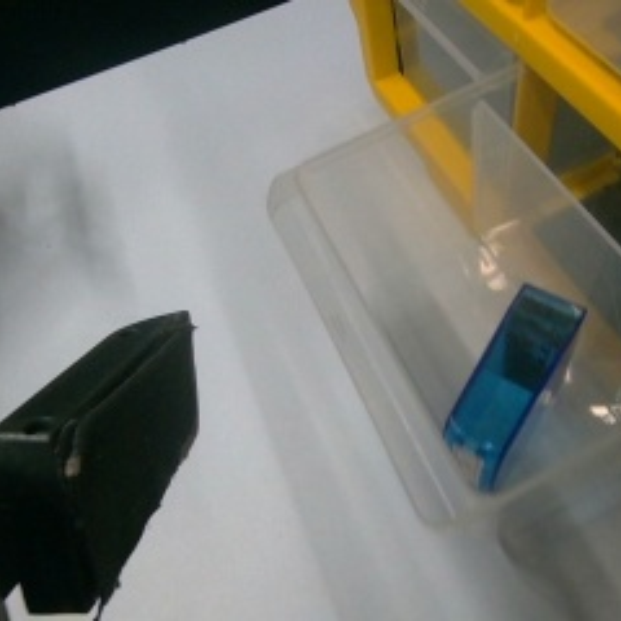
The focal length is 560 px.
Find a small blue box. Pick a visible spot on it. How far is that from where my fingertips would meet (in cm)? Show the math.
Where the fingertips would meet: at (421, 353), depth ~ 11.2 cm
Small blue box: at (511, 384), depth ~ 16.2 cm
Ahead = object depth - fingertip depth = 16.2 - 11.2 = 5.0 cm
Right of the fingertips ~ 3.0 cm
Down from the fingertips ~ 1.3 cm
Total distance = sqrt(ahead**2 + right**2 + down**2) = sqrt(5.0**2 + 3.0**2 + 1.3**2) = 6.0 cm
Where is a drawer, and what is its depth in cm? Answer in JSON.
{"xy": [373, 244], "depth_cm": 28.7}
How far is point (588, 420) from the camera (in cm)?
22.3
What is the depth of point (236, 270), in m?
0.291
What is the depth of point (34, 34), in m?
0.415
